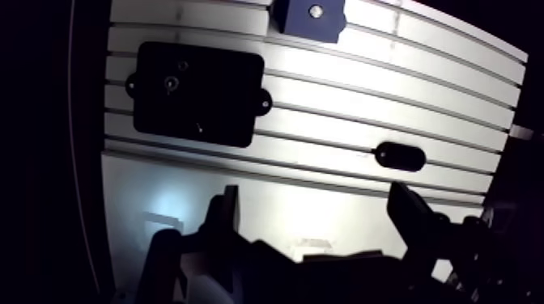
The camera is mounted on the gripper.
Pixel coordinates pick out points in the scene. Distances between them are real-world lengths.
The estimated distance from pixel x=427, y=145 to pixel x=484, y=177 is 18.6 centimetres.
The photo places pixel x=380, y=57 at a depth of 46.1 centimetres.
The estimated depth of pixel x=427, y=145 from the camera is 51.7 centimetres.
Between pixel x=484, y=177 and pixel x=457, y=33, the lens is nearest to pixel x=457, y=33.
